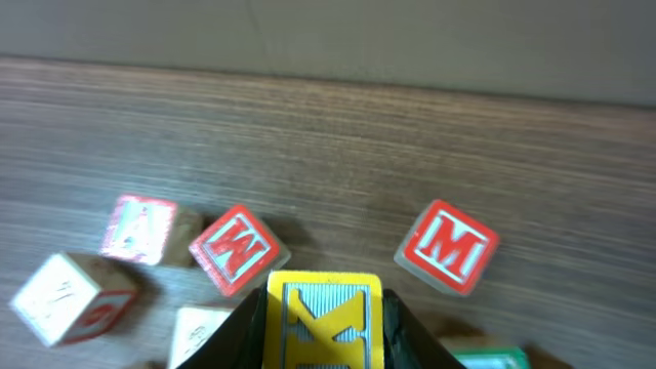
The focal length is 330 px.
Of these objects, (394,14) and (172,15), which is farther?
(172,15)

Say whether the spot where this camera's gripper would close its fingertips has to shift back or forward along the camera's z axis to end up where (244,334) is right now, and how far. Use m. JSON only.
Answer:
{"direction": "back", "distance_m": 0.028}

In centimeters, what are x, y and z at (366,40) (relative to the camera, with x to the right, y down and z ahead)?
(2.1, -7.3, 16.8)

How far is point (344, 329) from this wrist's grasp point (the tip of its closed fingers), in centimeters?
1.6

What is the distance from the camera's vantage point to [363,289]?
84mm

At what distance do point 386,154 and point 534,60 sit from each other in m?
0.087

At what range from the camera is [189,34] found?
0.183 metres

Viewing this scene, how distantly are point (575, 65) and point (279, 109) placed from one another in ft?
0.520

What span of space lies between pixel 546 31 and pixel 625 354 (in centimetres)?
15.2

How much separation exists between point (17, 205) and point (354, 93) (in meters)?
0.214

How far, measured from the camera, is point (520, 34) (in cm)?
15.0

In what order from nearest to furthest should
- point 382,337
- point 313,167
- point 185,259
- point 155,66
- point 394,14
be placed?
point 382,337 < point 394,14 < point 185,259 < point 313,167 < point 155,66

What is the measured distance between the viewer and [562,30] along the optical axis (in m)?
0.144

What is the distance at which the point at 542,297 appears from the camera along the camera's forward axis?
0.163 meters

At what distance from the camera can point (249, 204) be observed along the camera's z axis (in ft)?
0.617

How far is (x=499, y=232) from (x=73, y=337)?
21.5cm

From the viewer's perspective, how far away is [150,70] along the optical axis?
221 millimetres

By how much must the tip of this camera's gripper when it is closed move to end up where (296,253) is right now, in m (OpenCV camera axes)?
(-0.015, 0.003, 0.083)

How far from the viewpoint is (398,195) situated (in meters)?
0.184

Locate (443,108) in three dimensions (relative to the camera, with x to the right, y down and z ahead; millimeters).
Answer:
(70, -45, 197)

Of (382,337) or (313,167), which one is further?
(313,167)

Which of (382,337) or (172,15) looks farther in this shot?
(172,15)

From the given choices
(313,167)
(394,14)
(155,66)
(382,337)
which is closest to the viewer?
(382,337)

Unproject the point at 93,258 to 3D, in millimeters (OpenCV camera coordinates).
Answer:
(-117, 38, 166)

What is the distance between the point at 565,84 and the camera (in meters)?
0.178

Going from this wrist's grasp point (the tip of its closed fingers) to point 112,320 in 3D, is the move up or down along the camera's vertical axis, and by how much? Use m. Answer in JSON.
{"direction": "down", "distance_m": 0.036}

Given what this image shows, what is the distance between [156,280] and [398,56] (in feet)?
0.581
